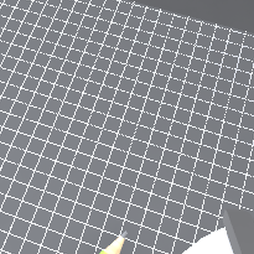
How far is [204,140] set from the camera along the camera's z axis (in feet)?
1.468

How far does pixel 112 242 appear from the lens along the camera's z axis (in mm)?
402

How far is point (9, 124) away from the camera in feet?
1.436

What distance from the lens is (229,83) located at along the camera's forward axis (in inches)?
18.67

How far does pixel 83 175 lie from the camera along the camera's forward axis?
42.4 centimetres

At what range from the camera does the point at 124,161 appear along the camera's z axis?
432mm

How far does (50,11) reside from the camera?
1.621 ft
